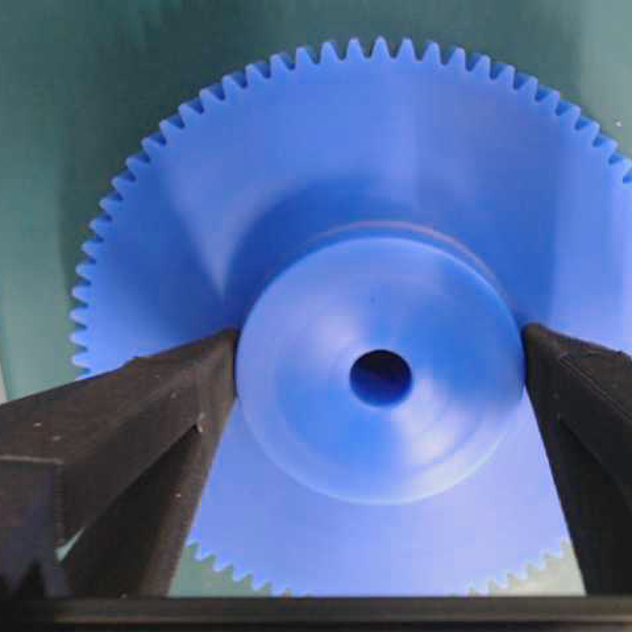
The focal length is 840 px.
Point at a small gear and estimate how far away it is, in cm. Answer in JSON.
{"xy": [379, 383], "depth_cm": 17.4}
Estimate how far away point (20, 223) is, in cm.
18.5
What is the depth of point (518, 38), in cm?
17.7
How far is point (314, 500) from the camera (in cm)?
19.1
